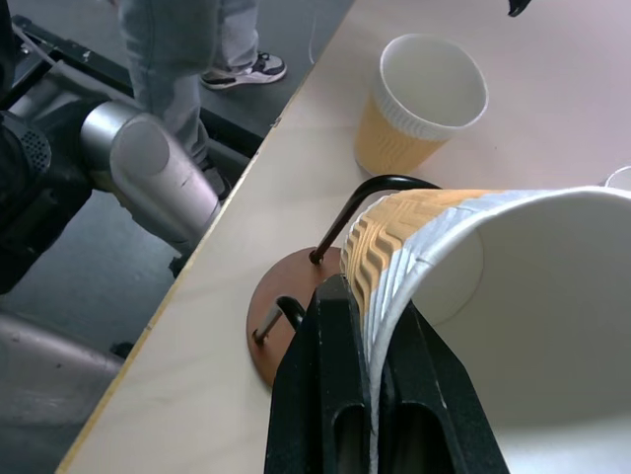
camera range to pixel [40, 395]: 36.1 cm.
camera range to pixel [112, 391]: 22.3 cm.
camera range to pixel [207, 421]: 22.7 cm.
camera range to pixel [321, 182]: 30.1 cm.
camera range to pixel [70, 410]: 39.6 cm.
